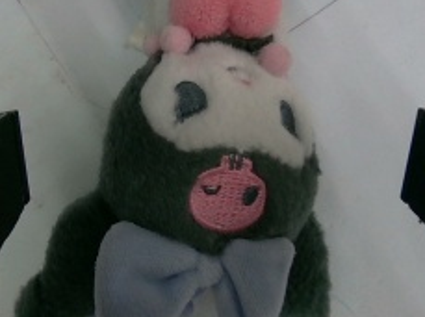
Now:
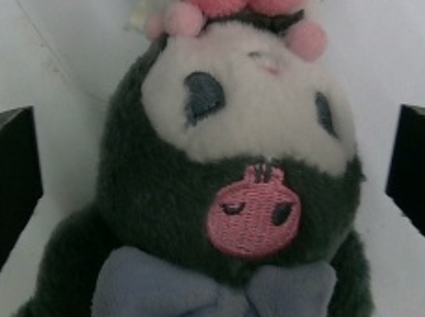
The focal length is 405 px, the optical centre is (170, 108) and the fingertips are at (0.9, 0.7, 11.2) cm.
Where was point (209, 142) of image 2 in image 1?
[193, 136]
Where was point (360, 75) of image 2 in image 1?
[328, 90]
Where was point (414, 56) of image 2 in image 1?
[375, 76]
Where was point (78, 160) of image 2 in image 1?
[81, 157]
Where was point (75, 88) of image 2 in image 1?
[79, 96]
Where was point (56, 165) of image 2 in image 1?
[61, 162]
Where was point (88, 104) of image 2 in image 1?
[90, 110]
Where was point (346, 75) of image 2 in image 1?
[315, 89]
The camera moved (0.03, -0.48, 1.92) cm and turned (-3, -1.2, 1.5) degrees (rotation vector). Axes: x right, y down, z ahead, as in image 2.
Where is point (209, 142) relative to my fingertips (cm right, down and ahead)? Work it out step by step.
Match in image 1: (193, 136)
Lens distortion: small
Corrected for the turn = (193, 136) rotated by (3, 1.2, -1.5) degrees = (202, 114)
Shift in y = 114 - 142 = -28 px
Pixels from centre = 114 - 108 = 6 px
Depth = (focal length × move down - pixels from centre × move ahead) / shift = (405 × (-0.48) - 6 × 1.92) / (-28) = (-194.4 - 11.52) / (-28) = -205.92 / (-28) = 7.4 cm
Right of the camera = (x - centre x) × depth / focal length = (209 - 170) × 7.4 / 405 = 0.7 cm
Down from the camera = (y - centre y) × depth / focal length = (142 - 108) × 7.4 / 405 = 0.6 cm
From the fingertips = (right, down, depth) - fingertips = (0.7, 0.6, 7.4) - (0.9, 0.7, 11.2) = (-0.2, -0.1, -3.8) cm
Between the fingers? maybe
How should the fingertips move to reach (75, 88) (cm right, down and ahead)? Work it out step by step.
Match in image 1: (79, 96)
Lens distortion: small
Corrected for the turn = (79, 96) rotated by (3, 1.2, -1.5) degrees = (87, 77)
Shift in x = 87 - 75 = 12 px
Pixels from centre = 87 - 170 = -83 px
Depth = (focal length × move right - pixels from centre × move ahead) / shift = (405 × 0.03 - (-83) × 1.92) / 12 = (12.15 - (-159.36)) / 12 = 171.51 / 12 = 14.3 cm
Right of the camera = (x - centre x) × depth / focal length = (75 - 170) × 14.3 / 405 = -3.4 cm
Down from the camera = (y - centre y) × depth / focal length = (88 - 108) × 14.3 / 405 = -0.7 cm
From the fingertips = (right, down, depth) - fingertips = (-3.4, -0.7, 14.3) - (0.9, 0.7, 11.2) = (-4.3, -1.4, 3.1) cm
Between the fingers? no
